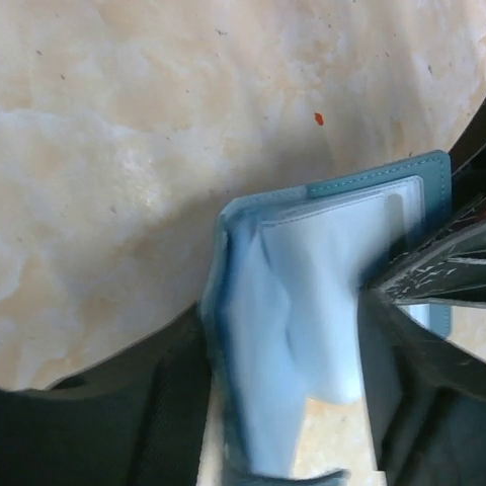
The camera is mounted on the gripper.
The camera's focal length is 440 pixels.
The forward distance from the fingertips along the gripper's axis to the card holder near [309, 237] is 2.9 centimetres.
